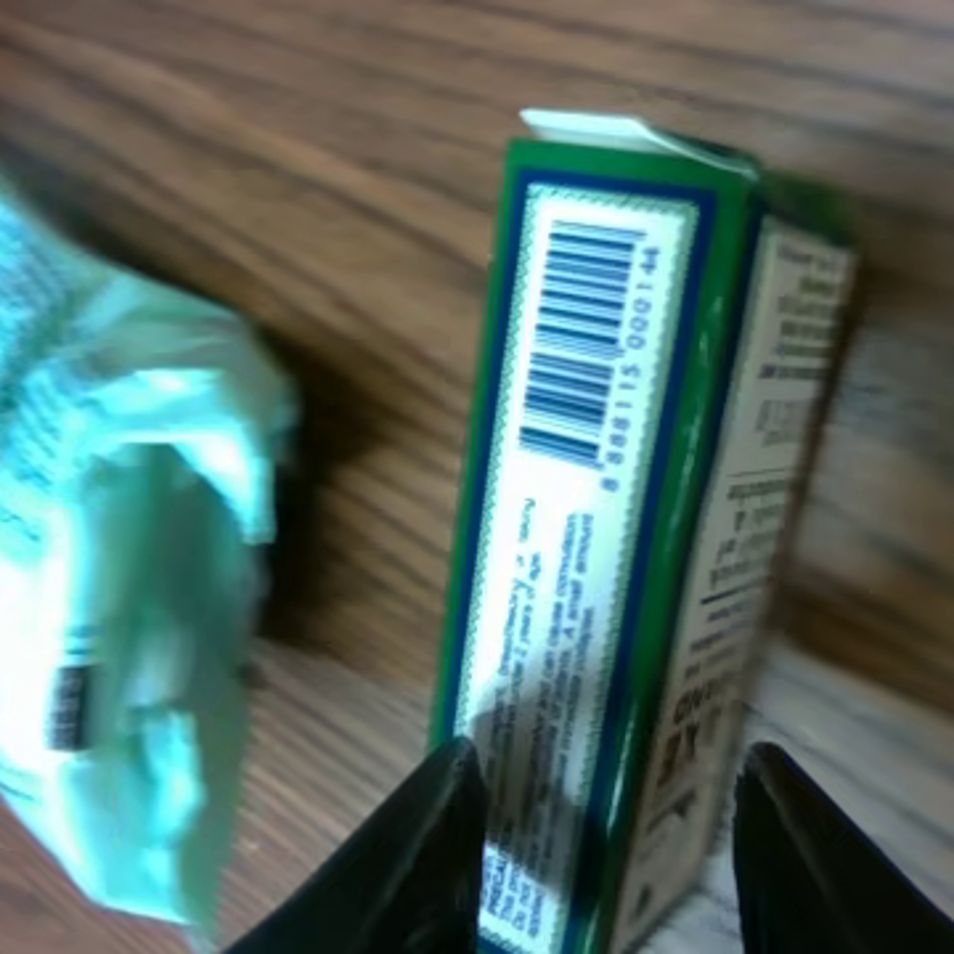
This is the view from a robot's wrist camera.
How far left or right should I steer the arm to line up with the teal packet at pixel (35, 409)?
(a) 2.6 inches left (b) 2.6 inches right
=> a
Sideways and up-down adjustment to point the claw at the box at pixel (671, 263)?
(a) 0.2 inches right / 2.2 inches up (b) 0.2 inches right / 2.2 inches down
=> a
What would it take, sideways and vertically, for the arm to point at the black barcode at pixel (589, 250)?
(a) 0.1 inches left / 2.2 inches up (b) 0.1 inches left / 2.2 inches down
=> a
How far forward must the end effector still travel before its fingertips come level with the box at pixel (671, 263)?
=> 0.4 inches
